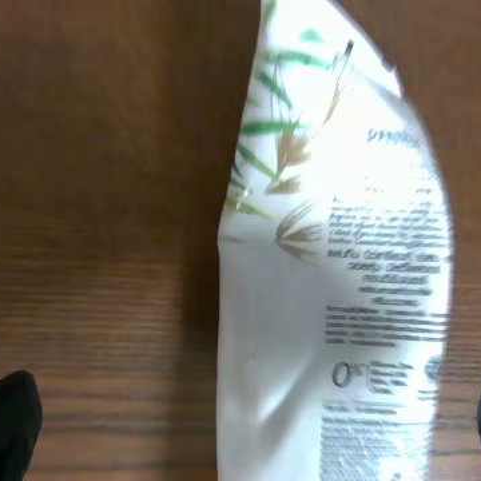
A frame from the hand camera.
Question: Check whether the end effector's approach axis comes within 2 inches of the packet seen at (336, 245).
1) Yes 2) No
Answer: 1) Yes

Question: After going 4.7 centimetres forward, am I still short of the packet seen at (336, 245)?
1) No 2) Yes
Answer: 1) No

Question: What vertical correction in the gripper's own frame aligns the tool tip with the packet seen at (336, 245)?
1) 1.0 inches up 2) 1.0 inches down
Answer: 1) 1.0 inches up

